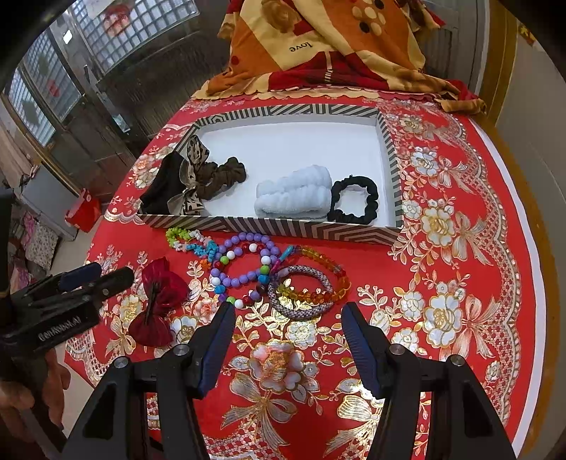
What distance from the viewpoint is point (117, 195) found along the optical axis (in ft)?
1.10

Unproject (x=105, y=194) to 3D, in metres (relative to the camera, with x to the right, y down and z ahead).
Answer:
(-1.785, -0.568, 1.570)

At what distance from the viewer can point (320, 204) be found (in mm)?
205

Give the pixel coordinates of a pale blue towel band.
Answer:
(294, 195)

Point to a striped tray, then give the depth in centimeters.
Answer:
[283,230], 21.9 centimeters

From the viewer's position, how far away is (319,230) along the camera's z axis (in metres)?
0.20

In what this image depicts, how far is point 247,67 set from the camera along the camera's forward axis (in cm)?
41.4

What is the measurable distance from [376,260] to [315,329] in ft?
0.30

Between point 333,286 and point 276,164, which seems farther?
point 276,164

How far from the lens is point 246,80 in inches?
16.67

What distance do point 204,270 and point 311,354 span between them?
14.7 cm

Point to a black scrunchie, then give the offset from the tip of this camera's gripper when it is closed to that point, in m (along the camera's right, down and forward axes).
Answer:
[354,200], offset (0.079, -0.095, 0.110)

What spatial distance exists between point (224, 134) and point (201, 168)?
0.370 feet

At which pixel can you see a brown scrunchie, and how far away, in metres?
(221, 177), 0.265 metres

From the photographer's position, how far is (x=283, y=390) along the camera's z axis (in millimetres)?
169

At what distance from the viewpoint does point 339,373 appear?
16.8 cm

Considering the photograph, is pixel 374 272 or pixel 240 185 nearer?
pixel 374 272

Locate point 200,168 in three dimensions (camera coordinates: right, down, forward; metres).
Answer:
(-0.125, -0.121, 0.286)

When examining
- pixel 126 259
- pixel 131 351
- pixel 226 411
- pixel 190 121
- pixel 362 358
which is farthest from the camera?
pixel 190 121

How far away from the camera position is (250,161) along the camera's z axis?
0.30 m

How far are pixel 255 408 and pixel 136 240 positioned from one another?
0.29m
